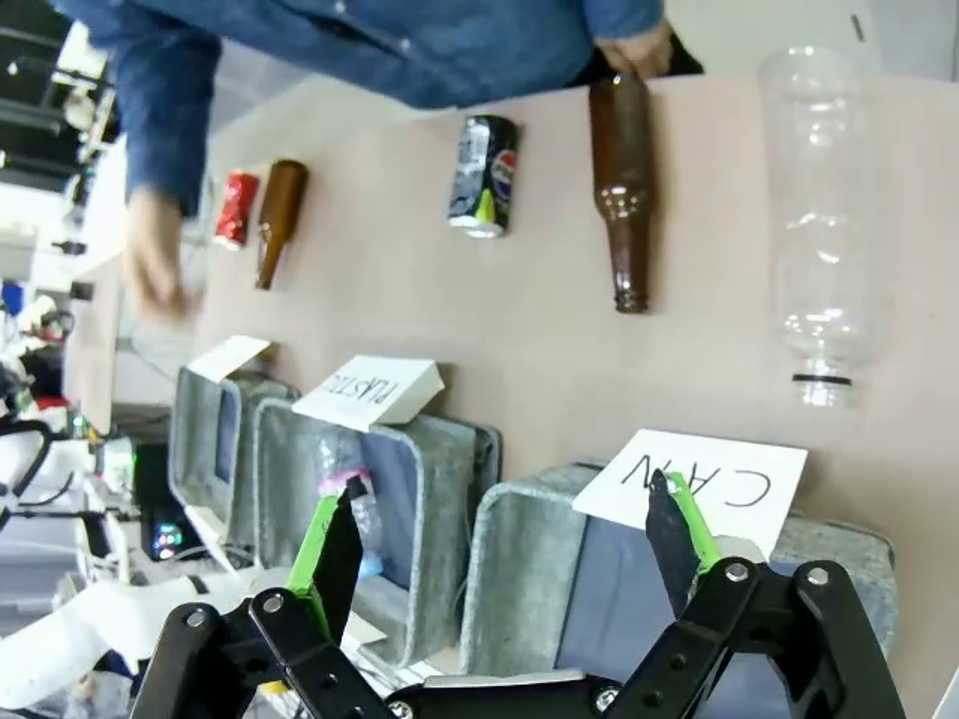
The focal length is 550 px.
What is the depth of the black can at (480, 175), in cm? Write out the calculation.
Physical size ≈ 5.5 cm
Endpoints: (455, 172), (513, 180)
Size in pixels = √((513 − 455)² + (180 − 172)²) = 59 px
Depth = focal length × physical size ÷ size in pixels = 550 × 5.5 ÷ 59 = 51.3 cm
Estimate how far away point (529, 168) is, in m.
0.492
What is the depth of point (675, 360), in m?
0.395
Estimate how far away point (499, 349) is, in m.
0.504
